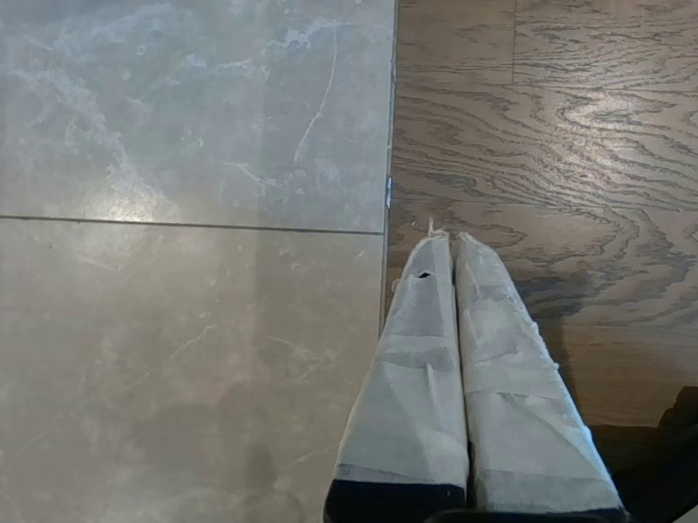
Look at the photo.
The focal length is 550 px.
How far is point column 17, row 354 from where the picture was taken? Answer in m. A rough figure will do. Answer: 0.62 m.
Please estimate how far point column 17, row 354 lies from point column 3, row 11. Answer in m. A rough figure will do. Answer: 0.37 m.
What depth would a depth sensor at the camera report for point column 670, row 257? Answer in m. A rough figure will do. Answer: 0.53 m.
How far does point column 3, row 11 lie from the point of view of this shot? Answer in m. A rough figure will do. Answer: 0.62 m.
